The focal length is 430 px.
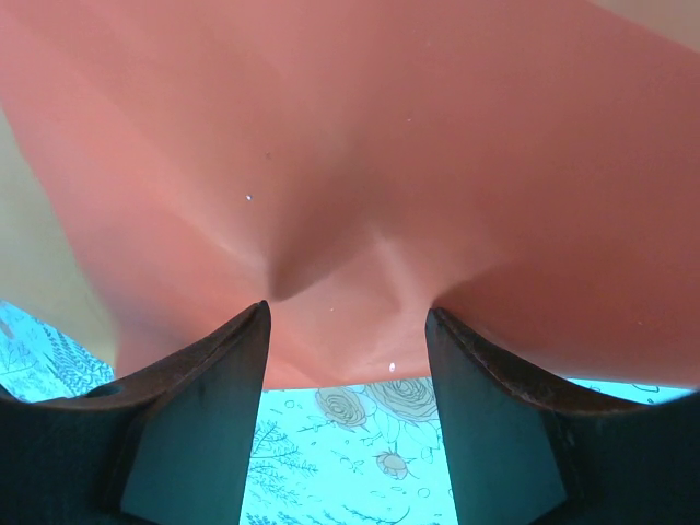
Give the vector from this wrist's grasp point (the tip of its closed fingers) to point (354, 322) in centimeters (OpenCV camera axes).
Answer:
(0.3, 0.4, 1.6)

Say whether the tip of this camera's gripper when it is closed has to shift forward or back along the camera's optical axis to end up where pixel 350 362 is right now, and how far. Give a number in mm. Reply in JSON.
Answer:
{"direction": "forward", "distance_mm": 35}

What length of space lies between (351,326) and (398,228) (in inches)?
2.02

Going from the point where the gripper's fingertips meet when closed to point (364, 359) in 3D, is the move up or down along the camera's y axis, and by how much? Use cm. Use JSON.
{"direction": "down", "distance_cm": 2.2}

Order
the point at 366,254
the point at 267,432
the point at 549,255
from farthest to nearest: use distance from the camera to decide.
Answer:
the point at 267,432, the point at 366,254, the point at 549,255

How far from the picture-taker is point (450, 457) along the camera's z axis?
0.380 feet

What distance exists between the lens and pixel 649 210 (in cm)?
10.3

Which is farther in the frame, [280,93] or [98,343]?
[98,343]

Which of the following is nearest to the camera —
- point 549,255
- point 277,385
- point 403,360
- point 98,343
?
point 549,255

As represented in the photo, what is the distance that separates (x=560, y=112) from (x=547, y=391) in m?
0.064

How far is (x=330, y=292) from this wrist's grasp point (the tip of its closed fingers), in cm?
1.5

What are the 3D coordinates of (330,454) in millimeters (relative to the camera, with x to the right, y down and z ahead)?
(-11, 103, 228)

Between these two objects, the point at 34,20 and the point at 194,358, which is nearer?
the point at 194,358

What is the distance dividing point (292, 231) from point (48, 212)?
169 millimetres

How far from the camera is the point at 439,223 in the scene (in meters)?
0.127

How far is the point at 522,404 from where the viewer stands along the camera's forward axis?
0.221 feet

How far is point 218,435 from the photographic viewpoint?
93mm

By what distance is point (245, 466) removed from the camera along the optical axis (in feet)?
0.388

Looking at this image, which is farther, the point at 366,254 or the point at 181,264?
the point at 181,264

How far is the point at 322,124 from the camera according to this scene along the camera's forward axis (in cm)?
12.5

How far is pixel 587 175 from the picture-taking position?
0.340 ft

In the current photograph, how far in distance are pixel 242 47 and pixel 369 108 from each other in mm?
42

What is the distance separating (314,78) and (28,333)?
0.371 metres

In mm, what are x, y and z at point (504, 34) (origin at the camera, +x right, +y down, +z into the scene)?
(35, -51, 97)

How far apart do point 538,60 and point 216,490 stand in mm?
119

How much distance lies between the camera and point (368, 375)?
18.3cm

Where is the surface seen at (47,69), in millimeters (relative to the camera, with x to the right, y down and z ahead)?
(-122, -76, 170)
